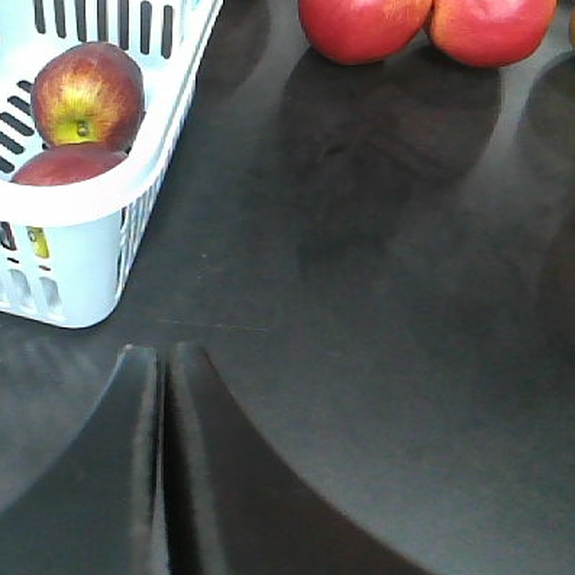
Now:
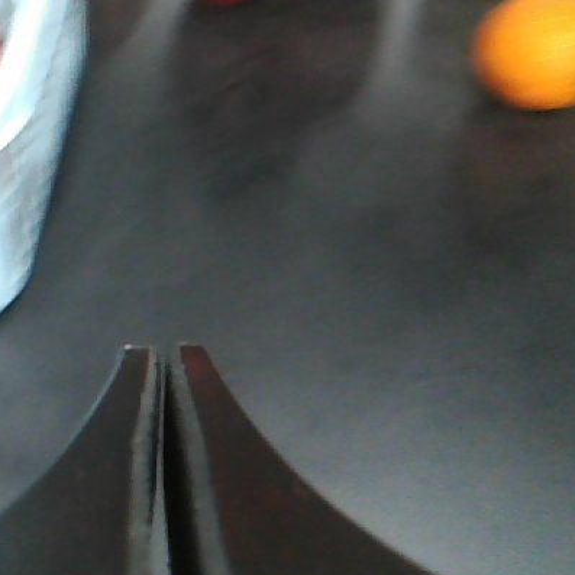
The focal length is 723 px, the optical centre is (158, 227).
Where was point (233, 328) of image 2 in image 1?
[308, 391]
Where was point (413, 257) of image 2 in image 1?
[495, 356]
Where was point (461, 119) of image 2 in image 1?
[562, 225]
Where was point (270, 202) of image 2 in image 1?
[360, 272]
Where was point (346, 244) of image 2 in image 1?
[430, 329]
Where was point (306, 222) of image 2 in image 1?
[393, 299]
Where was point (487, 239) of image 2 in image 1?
[572, 353]
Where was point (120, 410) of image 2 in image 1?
on the gripper
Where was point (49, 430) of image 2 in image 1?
hidden
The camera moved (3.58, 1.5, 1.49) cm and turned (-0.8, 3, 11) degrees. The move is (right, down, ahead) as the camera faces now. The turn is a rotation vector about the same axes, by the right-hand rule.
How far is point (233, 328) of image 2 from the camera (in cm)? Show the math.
Same point in image 1: (308, 391)
Lens distortion: small
Without the rotation = (308, 391) rotated by (0.8, -3, -11) degrees = (296, 351)
Disparity in x = 296 - 233 = 63 px
Pixels from centre = 296 - 158 = 138 px
Depth = (focal length * move right - pixels from centre * move ahead) / disparity = (723 * 3.58 - 138 * 1.49) / 63 = (2588.34 - 205.62) / 63 = 2382.72 / 63 = 37.8 cm
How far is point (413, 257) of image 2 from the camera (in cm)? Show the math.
Same point in image 1: (495, 356)
Lens distortion: small
Without the rotation = (495, 356) rotated by (0.8, -3, -11) degrees = (466, 281)
Disparity in x = 466 - 413 = 53 px
Pixels from centre = 466 - 158 = 308 px
Depth = (focal length * move right - pixels from centre * move ahead) / disparity = (723 * 3.58 - 308 * 1.49) / 53 = (2588.34 - 458.92) / 53 = 2129.42 / 53 = 40.2 cm
